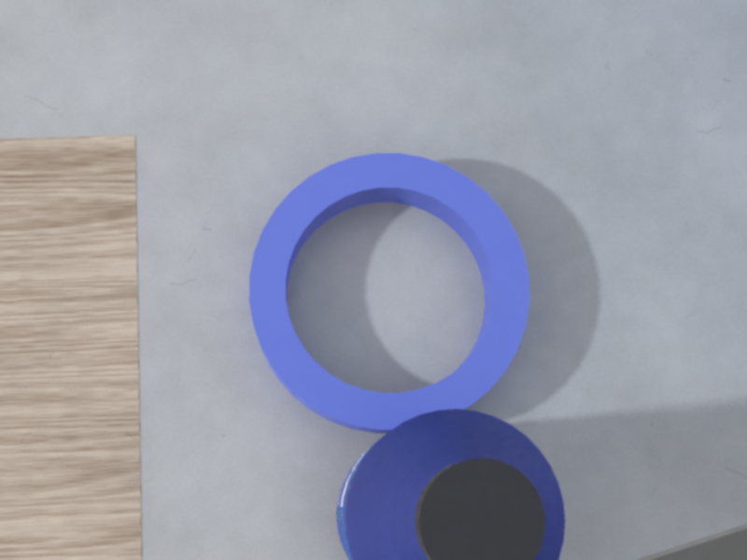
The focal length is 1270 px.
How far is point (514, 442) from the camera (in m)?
0.348
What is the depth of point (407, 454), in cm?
34.1
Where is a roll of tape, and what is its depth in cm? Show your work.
Pixel: (420, 193)
Edges: (255, 329), (521, 248)
Apparent size = √((521 − 255)² + (329 − 248)²) = 278 px
True size ≈ 10.2 cm
Depth = focal length × true size / apparent size = 1270 × 10.2 / 278 = 46.6 cm
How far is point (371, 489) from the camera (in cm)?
34.4
